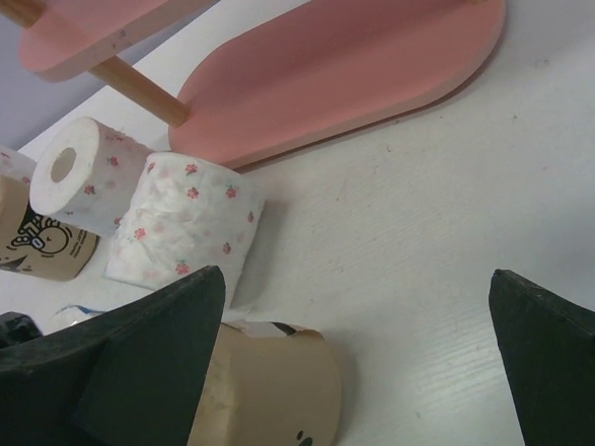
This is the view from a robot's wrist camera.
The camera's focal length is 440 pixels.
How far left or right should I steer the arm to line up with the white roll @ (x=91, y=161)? About 257 mm left.
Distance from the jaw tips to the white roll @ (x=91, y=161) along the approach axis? The white roll @ (x=91, y=161) is 233 mm ahead.
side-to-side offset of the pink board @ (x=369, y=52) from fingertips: About 8 mm right.
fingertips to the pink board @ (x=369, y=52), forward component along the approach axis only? Roughly 311 mm ahead of the tips.
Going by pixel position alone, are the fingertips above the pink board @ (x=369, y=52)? No.
